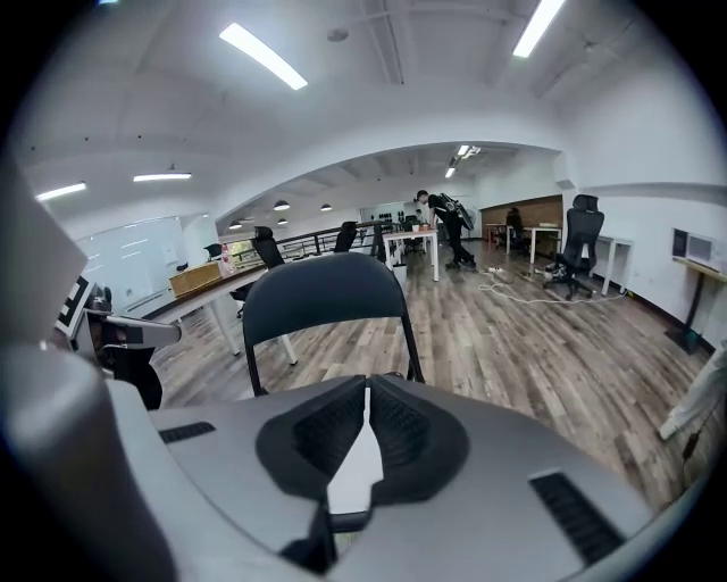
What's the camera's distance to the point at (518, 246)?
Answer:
~3.18 m.
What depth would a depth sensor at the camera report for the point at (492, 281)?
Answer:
~2.08 m.
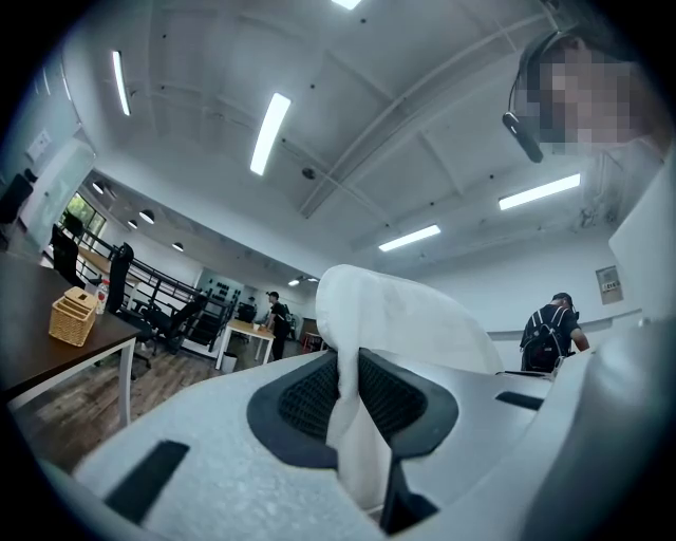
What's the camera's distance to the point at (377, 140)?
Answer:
~1.83 m.
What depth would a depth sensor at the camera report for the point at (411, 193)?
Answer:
~2.45 m.
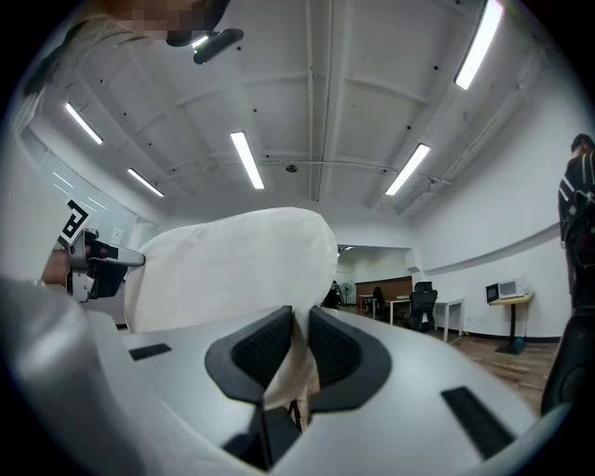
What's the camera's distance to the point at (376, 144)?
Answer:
~2.06 m.
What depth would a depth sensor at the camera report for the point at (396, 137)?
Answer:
~1.80 m.
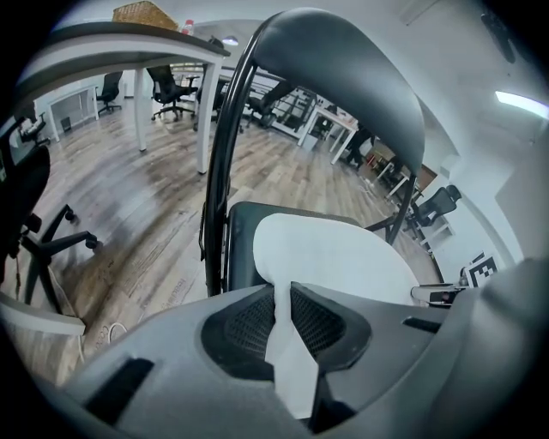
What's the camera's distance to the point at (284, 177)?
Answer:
~1.16 m.
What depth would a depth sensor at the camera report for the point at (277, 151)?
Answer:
~1.53 m.
